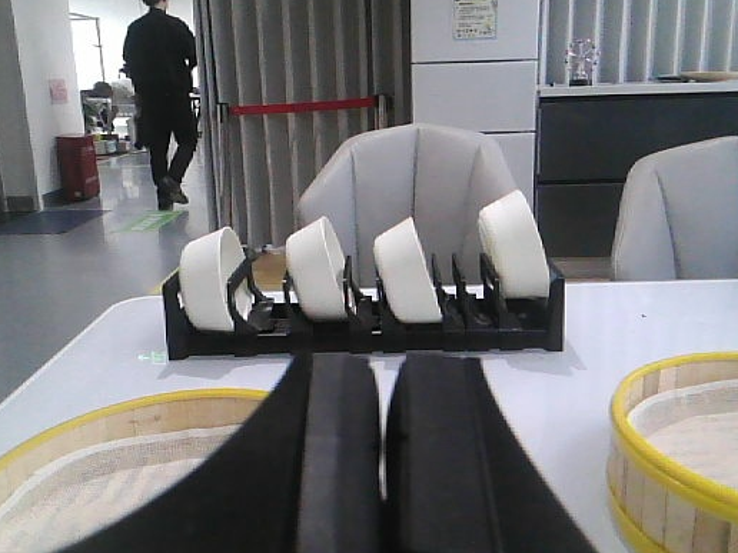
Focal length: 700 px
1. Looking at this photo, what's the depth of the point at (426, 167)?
~157.2 centimetres.
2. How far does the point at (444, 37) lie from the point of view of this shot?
~313.4 centimetres.
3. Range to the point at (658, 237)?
~103.3 centimetres.
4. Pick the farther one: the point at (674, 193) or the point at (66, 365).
The point at (674, 193).
